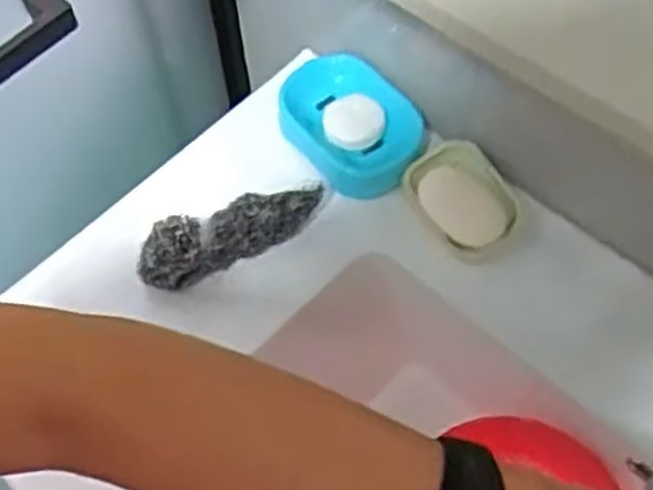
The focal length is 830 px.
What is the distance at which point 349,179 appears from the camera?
78.3cm

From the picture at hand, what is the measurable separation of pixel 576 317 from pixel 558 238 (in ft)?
0.22

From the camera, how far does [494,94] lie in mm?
793

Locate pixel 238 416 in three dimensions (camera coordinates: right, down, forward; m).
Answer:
(-0.039, 0.076, 0.369)

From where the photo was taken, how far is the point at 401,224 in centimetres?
75.4

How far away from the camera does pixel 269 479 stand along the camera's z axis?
36.9 cm

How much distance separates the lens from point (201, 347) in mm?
384

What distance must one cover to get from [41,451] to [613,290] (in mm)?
523

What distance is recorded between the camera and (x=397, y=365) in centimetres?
76.4

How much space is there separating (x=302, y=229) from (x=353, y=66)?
0.17 m

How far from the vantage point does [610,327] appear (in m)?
0.72

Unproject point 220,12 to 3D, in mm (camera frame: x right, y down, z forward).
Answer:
(-114, -248, 883)

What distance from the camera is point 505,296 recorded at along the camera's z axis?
29.26 inches

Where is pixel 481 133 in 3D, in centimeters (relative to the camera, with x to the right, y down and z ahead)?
(14.4, -10.4, 80.6)

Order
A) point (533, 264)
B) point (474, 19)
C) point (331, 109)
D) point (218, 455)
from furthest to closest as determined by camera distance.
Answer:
point (331, 109), point (533, 264), point (474, 19), point (218, 455)

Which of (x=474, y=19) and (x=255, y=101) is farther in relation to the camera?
(x=255, y=101)

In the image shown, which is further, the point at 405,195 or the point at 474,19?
the point at 405,195

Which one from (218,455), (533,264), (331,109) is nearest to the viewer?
(218,455)

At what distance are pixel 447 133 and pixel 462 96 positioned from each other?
38mm

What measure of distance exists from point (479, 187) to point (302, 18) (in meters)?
0.27

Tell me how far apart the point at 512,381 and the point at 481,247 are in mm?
120

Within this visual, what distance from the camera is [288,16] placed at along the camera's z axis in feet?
2.86
